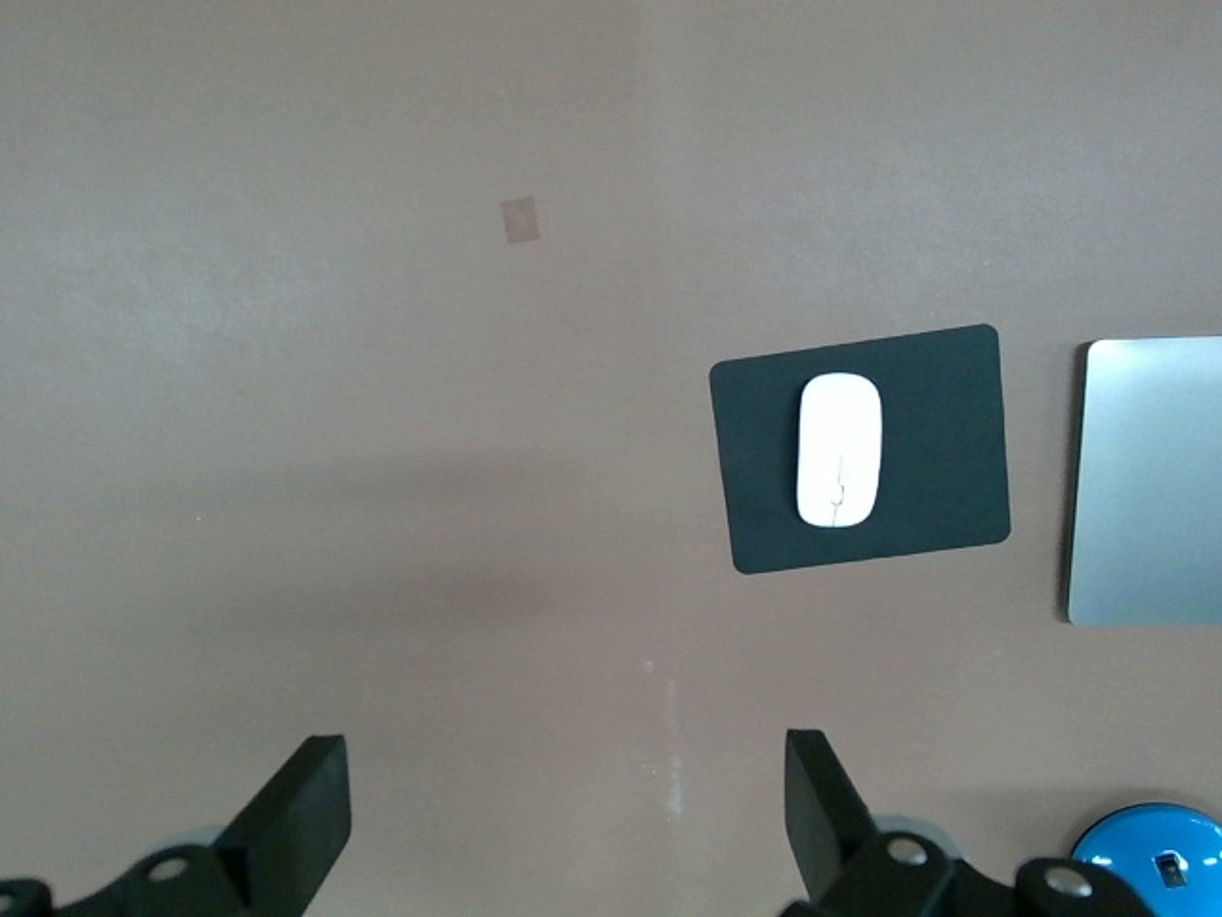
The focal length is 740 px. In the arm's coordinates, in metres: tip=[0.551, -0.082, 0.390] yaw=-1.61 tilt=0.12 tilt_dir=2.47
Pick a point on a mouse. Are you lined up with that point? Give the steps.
Mouse: at (842, 405)
Going straight down, the gripper lands at: (641, 451)
Offset right in the image ≈ 0.143 m
Offset up in the image ≈ 0.035 m
Image right, in the arm's axes = (cos(yaw), sin(yaw)) = (cos(-1.61), sin(-1.61)) = (-0.039, -0.999)
Image up, in the arm's axes = (-sin(yaw), cos(yaw)) = (0.999, -0.039)
Move = offset right × image right + offset up × image up = 0.143 × (-0.039, -0.999) + 0.035 × (0.999, -0.039) = (0.029, -0.144) m
New position = tip + move = (0.551, -0.082) + (0.029, -0.144) = (0.580, -0.226) m
Distance to move = √(0.029² + (-0.144)²) = 0.147 m
Lined up (within 0.02 m)? 0.147 ≥ 0.02, so no
